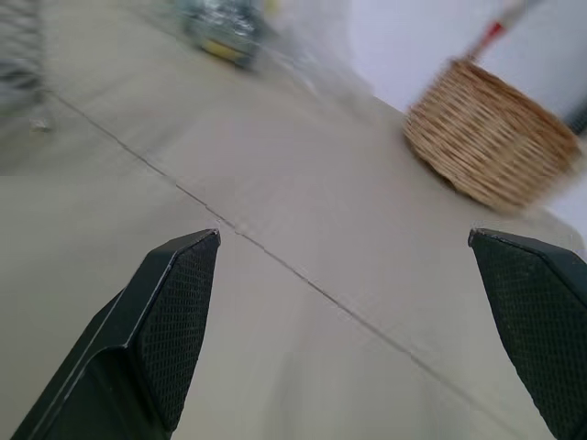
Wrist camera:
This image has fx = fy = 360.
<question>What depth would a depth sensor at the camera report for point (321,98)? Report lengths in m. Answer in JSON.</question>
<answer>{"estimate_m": 0.509}</answer>
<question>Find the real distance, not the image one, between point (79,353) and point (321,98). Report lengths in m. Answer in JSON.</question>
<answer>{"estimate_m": 0.499}</answer>
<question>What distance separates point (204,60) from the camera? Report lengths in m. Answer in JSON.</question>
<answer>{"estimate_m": 0.446}</answer>
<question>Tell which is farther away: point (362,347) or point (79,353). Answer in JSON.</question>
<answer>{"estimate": "point (362,347)"}</answer>
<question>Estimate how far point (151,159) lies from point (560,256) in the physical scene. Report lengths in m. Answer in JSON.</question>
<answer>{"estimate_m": 0.268}</answer>
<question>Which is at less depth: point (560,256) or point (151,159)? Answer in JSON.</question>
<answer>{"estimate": "point (560,256)"}</answer>
